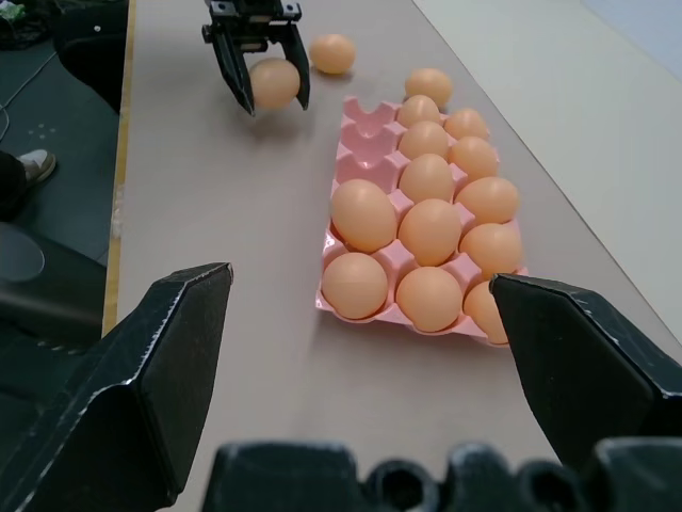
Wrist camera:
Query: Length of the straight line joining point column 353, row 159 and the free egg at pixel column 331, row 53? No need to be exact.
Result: roughly 7 inches
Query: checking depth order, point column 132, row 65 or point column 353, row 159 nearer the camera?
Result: point column 353, row 159
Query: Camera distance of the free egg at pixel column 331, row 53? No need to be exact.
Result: roughly 17 inches
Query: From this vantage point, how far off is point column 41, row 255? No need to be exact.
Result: roughly 17 inches
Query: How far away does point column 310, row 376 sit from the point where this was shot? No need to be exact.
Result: roughly 9 inches
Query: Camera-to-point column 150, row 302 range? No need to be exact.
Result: roughly 3 inches
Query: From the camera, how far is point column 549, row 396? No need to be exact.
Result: roughly 3 inches
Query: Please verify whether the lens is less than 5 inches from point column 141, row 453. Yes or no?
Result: yes
